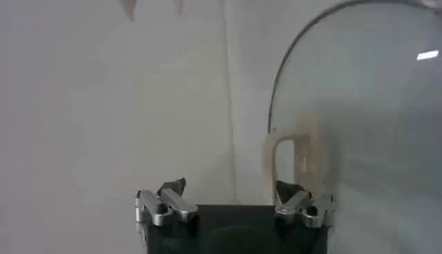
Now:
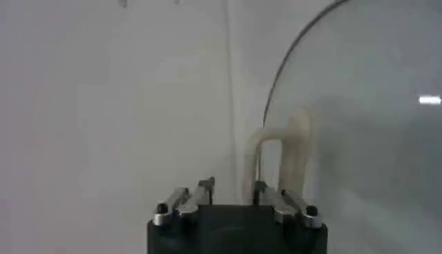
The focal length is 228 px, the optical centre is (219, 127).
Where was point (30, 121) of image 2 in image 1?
[29, 126]
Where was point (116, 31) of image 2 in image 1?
[114, 35]
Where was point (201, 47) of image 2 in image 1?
[199, 49]
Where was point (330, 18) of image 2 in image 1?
[327, 23]
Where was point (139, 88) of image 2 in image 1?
[138, 91]
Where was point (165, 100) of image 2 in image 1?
[164, 102]
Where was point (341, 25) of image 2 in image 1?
[338, 30]
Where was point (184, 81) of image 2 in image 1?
[183, 84]
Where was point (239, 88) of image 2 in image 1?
[238, 89]
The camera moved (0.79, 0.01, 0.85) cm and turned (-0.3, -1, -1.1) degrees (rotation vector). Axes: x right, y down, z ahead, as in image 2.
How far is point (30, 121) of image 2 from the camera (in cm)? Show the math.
Match in image 1: (29, 126)
Lens distortion: small
Corrected for the turn = (29, 126) rotated by (0.3, 1, 1.1) degrees = (36, 121)
Shift in x = 36 - 30 = 6 px, too small to triangulate
Depth: about 53.8 cm
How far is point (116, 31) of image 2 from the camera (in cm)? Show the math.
Match in image 1: (114, 35)
Lens distortion: small
Corrected for the turn = (114, 35) rotated by (0.3, 1, 1.1) degrees = (120, 32)
Shift in x = 120 - 116 = 4 px, too small to triangulate
Depth: about 53.7 cm
